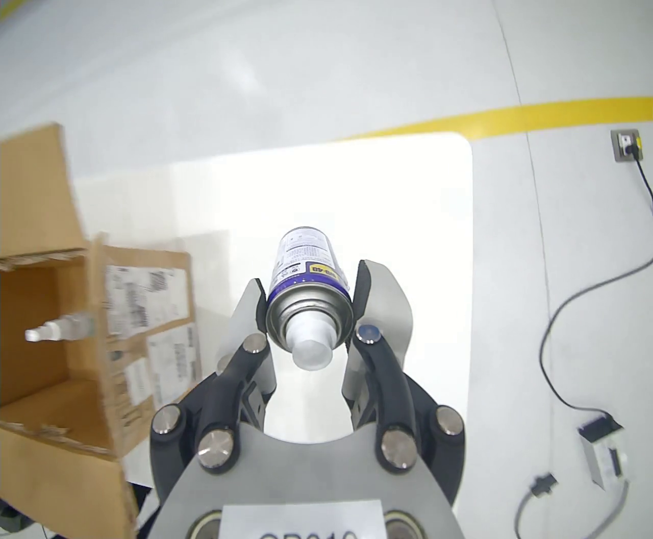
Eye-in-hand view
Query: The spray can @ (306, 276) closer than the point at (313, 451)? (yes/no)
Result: No.
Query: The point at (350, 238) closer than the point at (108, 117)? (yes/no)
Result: Yes.
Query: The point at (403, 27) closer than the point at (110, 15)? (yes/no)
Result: Yes.
